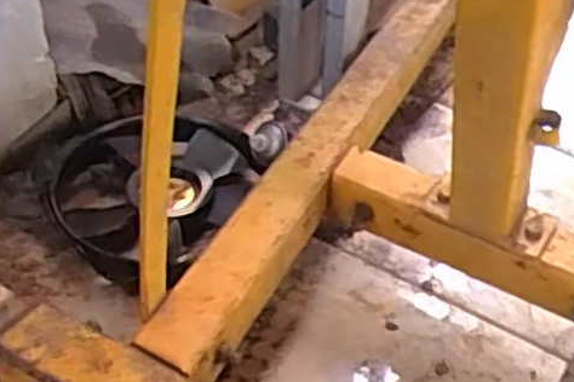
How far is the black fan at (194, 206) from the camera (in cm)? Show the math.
Opposite edges: (227, 123), (103, 276)
Physical size ≈ 26.7 cm
Size in the image = √((227 - 103)² + (276 - 123)²) = 197 px
Focal length ≈ 830 px
Distance = focal length · physical size / size in the image = 830 · 26.7 / 197 = 112.5 cm
